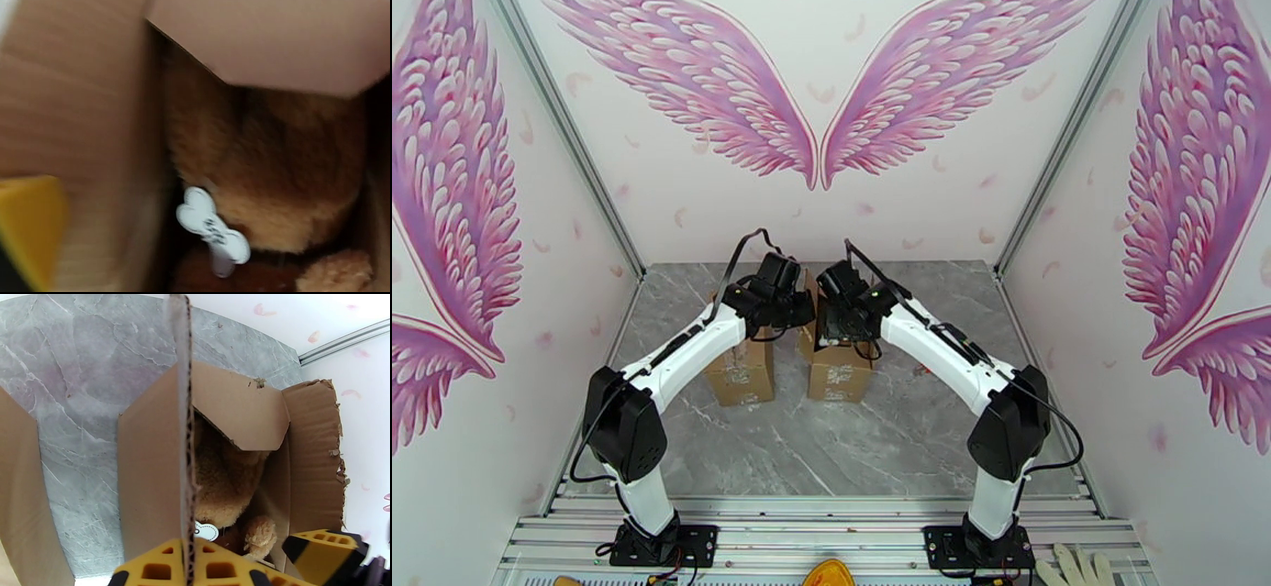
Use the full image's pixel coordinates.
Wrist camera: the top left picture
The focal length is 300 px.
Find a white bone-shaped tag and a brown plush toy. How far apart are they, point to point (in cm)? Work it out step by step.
White bone-shaped tag: at (213, 229), depth ~ 16.9 cm
Brown plush toy: at (280, 170), depth ~ 15.4 cm
Gap across the image ~ 5.1 cm
Depth gap = 16.9 - 15.4 = 1.5 cm
Total distance = sqrt(gap across the image**2 + depth gap**2) = sqrt(5.1**2 + 1.5**2) = 5.3 cm
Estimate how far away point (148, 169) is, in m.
0.151
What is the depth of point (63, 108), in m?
0.094
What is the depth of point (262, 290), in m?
0.159
